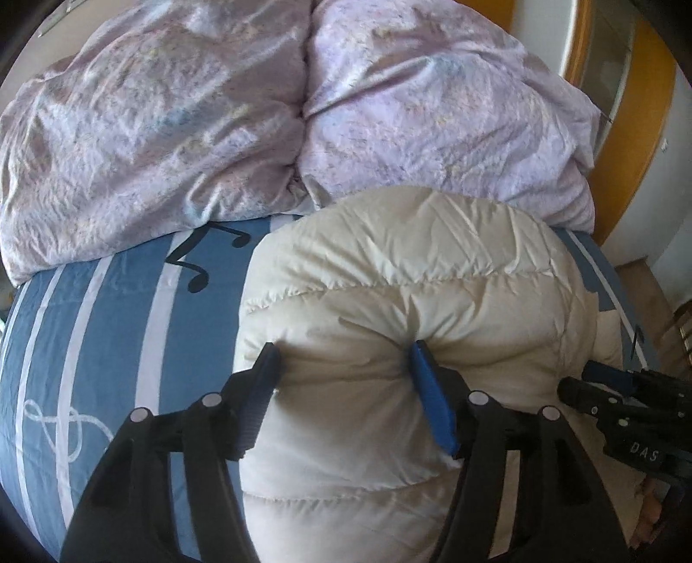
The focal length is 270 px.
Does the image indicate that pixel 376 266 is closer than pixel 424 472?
No

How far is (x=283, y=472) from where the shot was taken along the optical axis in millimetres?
89

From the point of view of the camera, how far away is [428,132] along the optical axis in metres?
0.254

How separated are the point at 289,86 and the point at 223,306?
0.865 feet

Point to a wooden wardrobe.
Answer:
(640, 87)

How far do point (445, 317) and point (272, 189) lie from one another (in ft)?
0.822

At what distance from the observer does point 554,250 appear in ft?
0.415

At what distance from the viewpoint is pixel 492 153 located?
10.41 inches

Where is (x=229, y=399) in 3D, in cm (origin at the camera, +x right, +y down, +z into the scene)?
(-3.6, 3.7, 7.2)

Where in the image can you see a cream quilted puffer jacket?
[402,303]

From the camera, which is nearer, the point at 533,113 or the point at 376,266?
the point at 376,266

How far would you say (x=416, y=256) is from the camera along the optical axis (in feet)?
0.394

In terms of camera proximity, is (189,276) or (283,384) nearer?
(283,384)

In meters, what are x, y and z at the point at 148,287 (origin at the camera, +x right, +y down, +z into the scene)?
(-0.220, 0.007, 0.240)

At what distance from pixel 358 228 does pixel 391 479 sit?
0.114m

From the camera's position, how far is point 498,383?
108 mm

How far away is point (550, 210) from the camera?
0.319m

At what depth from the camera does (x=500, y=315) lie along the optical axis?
113 millimetres

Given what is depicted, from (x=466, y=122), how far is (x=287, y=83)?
214mm

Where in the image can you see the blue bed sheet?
(108, 329)
